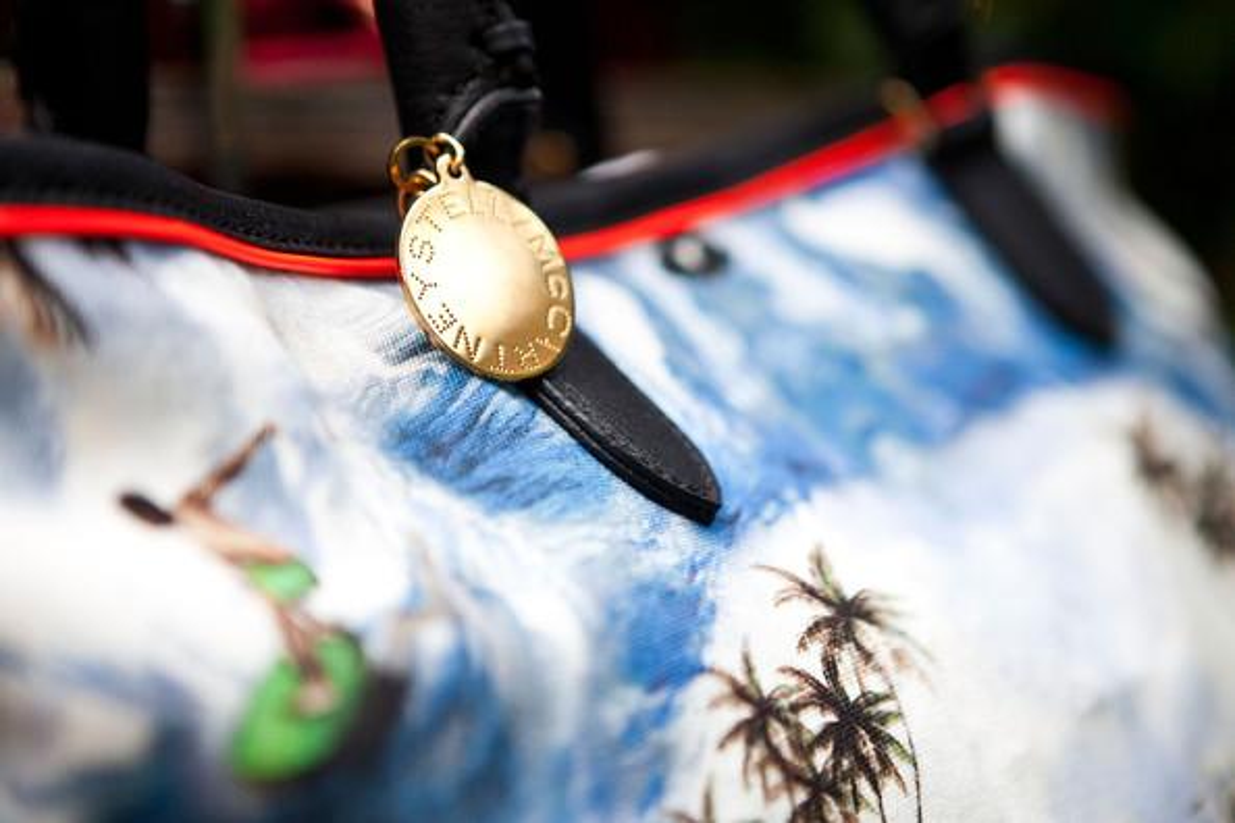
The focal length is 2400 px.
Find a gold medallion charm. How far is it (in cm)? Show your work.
Pixel: (479, 267)
Edges: (408, 138), (539, 373)
Span in the image = √((539 − 408)² + (373 − 138)²) = 269 px
Actual span ≈ 4.8 cm
Distance = focal length × actual span / span in the image = 2400 × 4.8 / 269 = 42.8 cm
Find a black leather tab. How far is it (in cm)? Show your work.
Pixel: (1021, 229)
Edges: (947, 129), (1111, 341)
Span in the image = √((1111 − 947)² + (341 − 129)²) = 268 px
Actual span ≈ 6.5 cm
Distance = focal length × actual span / span in the image = 2400 × 6.5 / 268 = 58.2 cm
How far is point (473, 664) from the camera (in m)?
0.394
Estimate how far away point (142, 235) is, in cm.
39.1
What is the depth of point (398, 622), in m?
0.389
